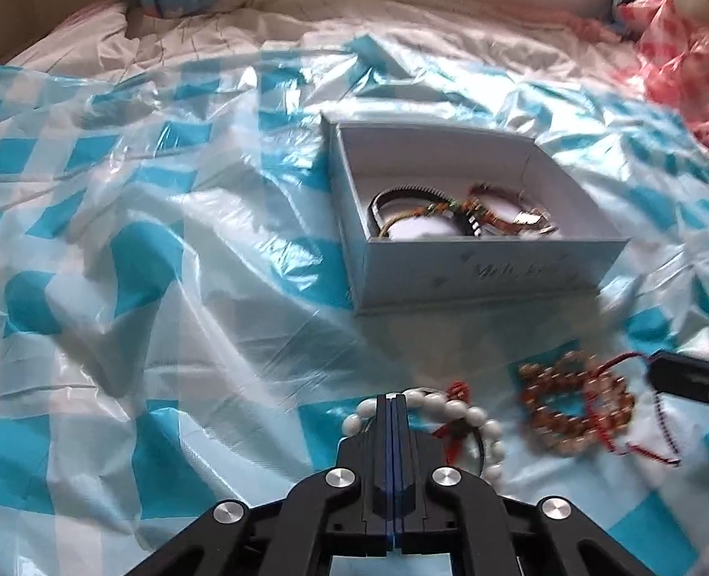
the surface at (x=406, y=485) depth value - 2.9 in.
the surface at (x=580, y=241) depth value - 7.0 in.
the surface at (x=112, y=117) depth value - 12.3 in.
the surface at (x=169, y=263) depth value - 6.6 in.
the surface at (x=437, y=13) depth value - 26.6 in.
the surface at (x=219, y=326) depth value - 6.3 in.
